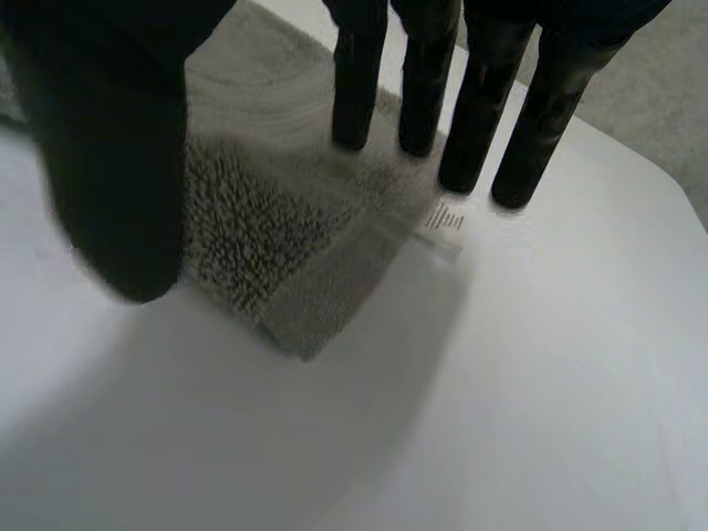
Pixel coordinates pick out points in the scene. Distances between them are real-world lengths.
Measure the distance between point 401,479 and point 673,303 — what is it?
0.270 m

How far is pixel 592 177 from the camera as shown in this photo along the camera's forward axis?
1.377 ft

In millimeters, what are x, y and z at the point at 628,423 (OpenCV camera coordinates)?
(137, 79, 212)

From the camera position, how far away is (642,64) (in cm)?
52.8

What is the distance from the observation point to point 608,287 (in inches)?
11.18

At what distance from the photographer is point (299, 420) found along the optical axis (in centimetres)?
14.6

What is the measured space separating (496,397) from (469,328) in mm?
35

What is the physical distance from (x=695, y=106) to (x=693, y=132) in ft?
0.105

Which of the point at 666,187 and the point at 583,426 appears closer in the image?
the point at 583,426

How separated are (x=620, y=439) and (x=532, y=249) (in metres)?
0.118

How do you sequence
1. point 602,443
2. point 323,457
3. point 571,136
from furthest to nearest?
point 571,136 > point 602,443 > point 323,457

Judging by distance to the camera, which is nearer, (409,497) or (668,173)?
(409,497)

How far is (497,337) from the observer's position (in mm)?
212

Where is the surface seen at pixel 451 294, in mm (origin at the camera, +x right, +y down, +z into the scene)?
(51, 17, 219)

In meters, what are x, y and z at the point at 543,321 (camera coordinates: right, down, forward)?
(0.104, 0.032, 0.234)

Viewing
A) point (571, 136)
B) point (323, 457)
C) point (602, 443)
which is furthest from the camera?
point (571, 136)

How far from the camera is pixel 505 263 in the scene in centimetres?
25.5

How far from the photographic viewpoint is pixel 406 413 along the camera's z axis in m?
0.166

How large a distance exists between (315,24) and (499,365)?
1.084 feet

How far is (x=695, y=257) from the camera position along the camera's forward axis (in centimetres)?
38.9

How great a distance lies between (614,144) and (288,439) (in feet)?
1.939

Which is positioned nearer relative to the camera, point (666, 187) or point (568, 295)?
point (568, 295)

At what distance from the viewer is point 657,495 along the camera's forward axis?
0.635ft
